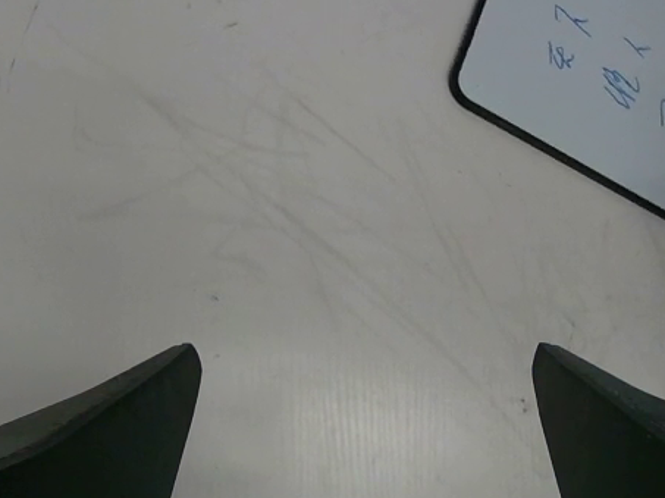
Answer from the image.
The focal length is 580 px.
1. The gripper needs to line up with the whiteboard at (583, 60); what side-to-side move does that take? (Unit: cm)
17.3 centimeters to the right.
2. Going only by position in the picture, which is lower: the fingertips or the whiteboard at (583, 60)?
The fingertips.
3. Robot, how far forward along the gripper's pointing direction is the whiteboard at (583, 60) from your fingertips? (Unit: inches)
13.9 inches.
